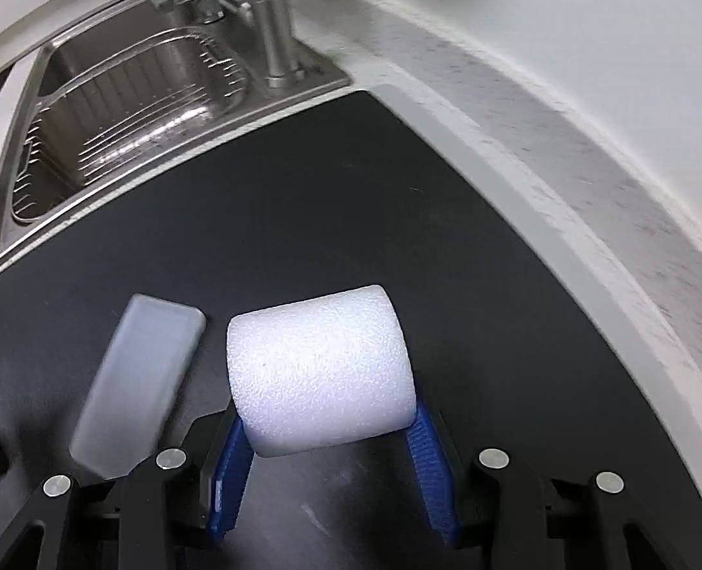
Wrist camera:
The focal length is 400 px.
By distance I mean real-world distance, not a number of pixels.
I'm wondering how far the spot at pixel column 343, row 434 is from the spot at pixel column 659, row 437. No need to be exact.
19 centimeters
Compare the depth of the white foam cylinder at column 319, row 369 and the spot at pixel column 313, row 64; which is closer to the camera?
The white foam cylinder at column 319, row 369
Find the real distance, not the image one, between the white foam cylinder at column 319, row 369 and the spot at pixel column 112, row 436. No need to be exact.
15 centimeters
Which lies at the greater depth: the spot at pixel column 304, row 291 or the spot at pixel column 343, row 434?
The spot at pixel column 304, row 291
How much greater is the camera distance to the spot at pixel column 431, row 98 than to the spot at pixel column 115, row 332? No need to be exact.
10 centimeters
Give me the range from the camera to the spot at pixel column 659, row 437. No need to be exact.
16 centimeters
